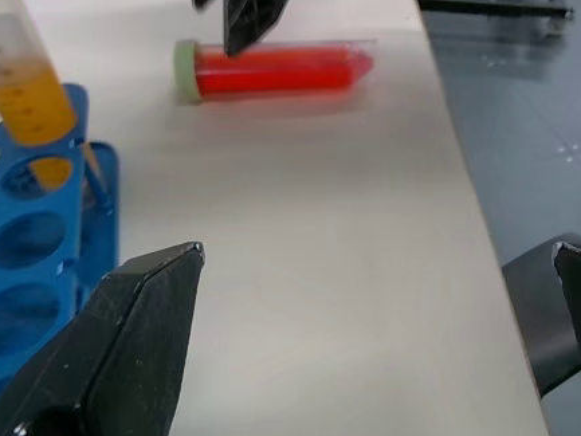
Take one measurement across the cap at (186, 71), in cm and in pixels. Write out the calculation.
Real span ≈ 3.2 cm
Opposite edges: (184, 40), (188, 96)
Apparent span = √((188 − 184)² + (96 − 40)²) = 56 px
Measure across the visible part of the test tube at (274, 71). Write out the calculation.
Real span ≈ 11.1 cm
Opposite edges: (175, 71), (368, 71)
Apparent span = 368 − 175 = 193 px
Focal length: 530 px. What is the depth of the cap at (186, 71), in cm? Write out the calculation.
Distance from the camera = focal length × real span ÷ apparent span = 530 × 3.2 ÷ 56 = 30.3 cm
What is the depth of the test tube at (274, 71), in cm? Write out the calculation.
Distance from the camera = focal length × real span ÷ apparent span = 530 × 11.1 ÷ 193 = 30.5 cm
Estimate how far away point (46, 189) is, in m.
0.226
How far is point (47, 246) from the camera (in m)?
0.201
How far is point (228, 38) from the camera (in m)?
0.267
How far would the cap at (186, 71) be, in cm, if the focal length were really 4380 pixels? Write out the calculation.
Distance from the camera = focal length × real span ÷ apparent span = 4380 × 3.2 ÷ 56 = 250.3 cm
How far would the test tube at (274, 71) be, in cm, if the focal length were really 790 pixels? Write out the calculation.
Distance from the camera = focal length × real span ÷ apparent span = 790 × 11.1 ÷ 193 = 45.4 cm
